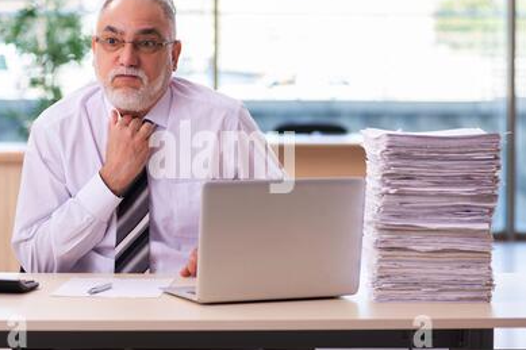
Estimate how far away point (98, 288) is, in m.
2.709
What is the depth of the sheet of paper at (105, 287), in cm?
275.6
